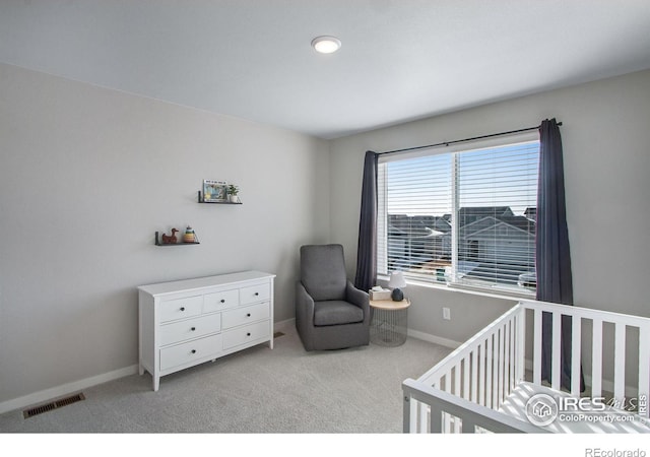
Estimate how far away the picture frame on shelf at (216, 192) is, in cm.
333.0
